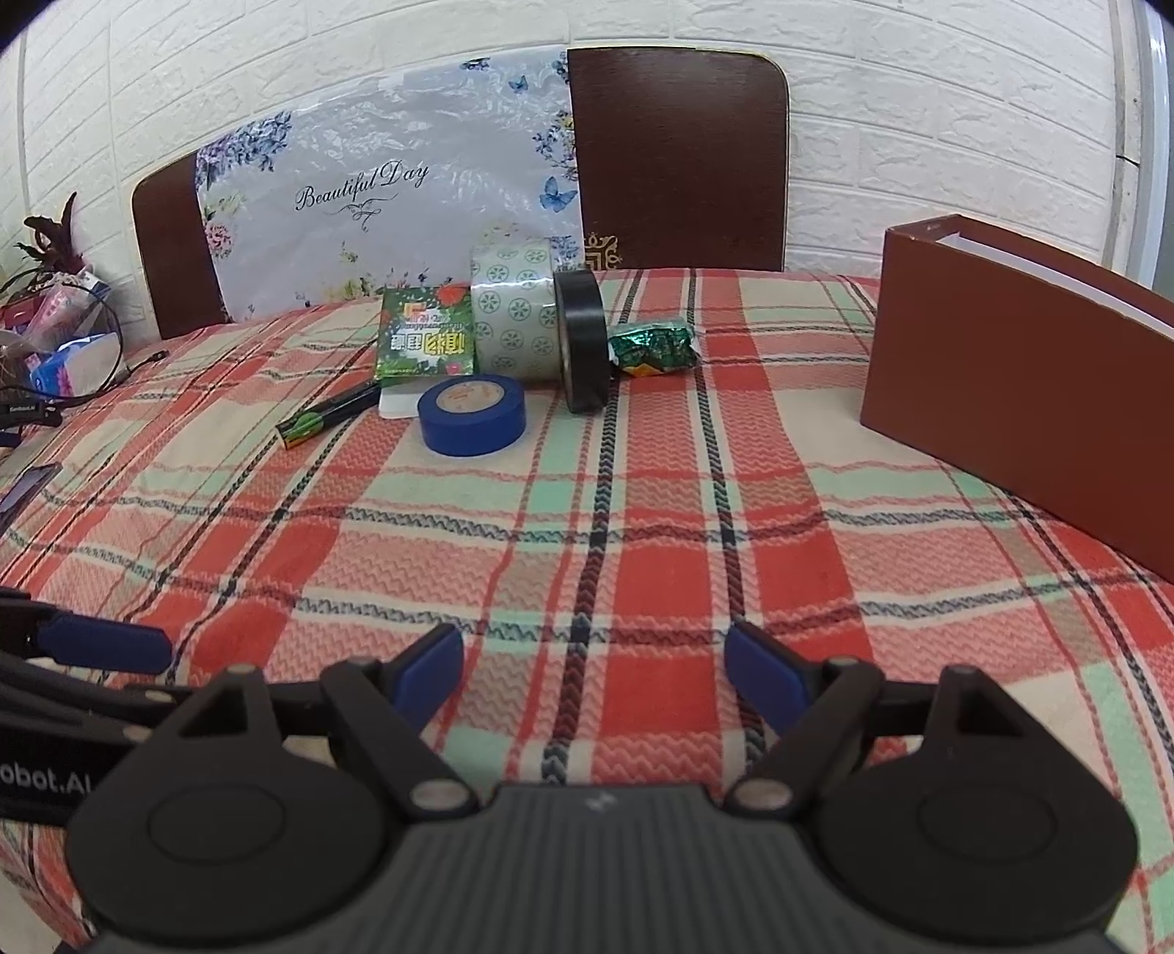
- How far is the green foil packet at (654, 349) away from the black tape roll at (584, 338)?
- Approximately 7 centimeters.
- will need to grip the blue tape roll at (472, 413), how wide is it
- Approximately 5 centimeters.
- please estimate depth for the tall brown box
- Approximately 18 centimeters.
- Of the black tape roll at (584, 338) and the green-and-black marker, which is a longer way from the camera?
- The green-and-black marker.
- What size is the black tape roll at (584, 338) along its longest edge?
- Approximately 7 centimeters.
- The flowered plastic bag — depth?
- Approximately 48 centimeters.
